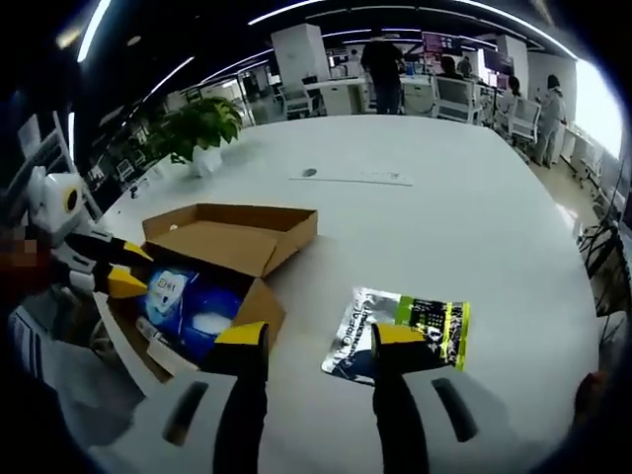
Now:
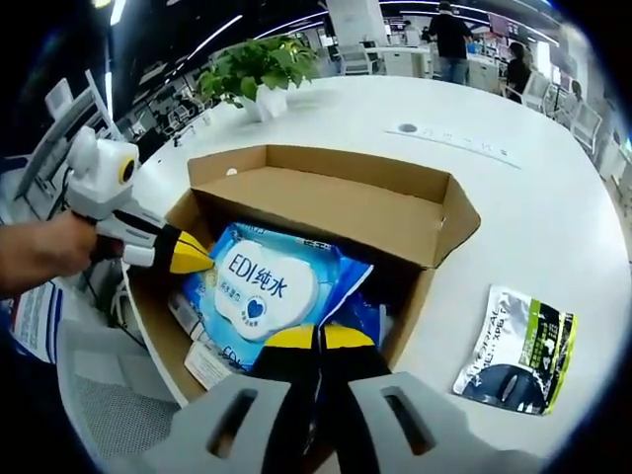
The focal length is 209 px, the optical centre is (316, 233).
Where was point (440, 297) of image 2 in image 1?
[307, 302]
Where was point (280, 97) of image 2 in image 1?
[215, 154]
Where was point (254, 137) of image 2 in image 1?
[195, 191]
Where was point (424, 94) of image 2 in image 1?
[335, 134]
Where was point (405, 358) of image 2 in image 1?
[282, 345]
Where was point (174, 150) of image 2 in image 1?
[131, 202]
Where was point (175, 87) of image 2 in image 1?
[131, 130]
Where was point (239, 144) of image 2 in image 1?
[182, 199]
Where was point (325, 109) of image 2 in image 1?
[250, 161]
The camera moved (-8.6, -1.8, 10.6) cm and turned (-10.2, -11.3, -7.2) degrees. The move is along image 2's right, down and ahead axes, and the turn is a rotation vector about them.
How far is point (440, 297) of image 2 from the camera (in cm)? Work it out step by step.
Match in image 1: (307, 302)
Lens distortion: too large to triangulate
Depth by eye ≈ 16.8 cm
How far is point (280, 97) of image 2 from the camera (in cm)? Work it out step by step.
Match in image 1: (215, 154)
Lens distortion: too large to triangulate
Depth by eye ≈ 58.0 cm
